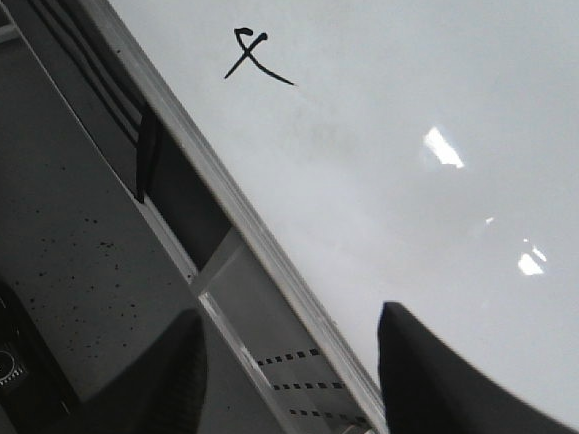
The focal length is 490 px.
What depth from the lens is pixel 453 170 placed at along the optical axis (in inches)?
11.02

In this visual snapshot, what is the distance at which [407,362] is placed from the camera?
0.092 metres

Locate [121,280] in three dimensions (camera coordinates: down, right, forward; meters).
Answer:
(0.142, -0.377, 1.110)

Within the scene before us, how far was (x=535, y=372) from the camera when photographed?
0.282 m

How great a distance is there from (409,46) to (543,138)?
0.289 feet

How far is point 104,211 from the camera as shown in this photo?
1146mm

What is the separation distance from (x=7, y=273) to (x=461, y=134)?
3.452 ft

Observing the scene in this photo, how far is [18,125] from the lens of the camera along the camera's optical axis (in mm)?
1155

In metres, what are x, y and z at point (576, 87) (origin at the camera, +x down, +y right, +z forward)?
(-0.065, 0.145, 0.246)

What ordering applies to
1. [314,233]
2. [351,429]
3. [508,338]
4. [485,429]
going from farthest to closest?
1. [351,429]
2. [314,233]
3. [508,338]
4. [485,429]

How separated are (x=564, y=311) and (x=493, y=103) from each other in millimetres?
120

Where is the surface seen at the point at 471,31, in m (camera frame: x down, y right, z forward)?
(-0.099, 0.098, 0.262)

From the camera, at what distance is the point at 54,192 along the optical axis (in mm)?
1132

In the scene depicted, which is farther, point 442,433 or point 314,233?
point 314,233

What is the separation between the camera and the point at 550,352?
0.276 metres

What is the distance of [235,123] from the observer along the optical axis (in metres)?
0.332

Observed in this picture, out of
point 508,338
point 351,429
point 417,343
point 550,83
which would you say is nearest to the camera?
point 417,343

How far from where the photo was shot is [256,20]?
314 mm

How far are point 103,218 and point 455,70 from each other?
101.9 centimetres

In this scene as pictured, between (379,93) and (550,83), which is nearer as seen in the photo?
(550,83)

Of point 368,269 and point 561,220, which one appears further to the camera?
point 368,269

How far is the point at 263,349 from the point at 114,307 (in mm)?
575

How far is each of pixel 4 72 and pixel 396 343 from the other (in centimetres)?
133.9
